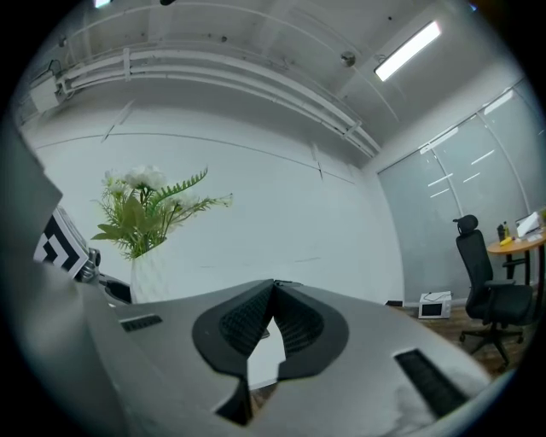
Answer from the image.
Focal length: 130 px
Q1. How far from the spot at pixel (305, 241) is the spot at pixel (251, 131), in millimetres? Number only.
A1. 1494

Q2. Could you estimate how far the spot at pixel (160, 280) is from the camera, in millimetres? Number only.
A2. 661

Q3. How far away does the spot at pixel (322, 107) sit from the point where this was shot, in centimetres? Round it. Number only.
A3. 148

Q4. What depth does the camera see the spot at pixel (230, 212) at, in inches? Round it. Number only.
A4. 41

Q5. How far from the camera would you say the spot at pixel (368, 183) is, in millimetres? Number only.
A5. 2373

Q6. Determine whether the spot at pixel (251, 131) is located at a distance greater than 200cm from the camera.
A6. no

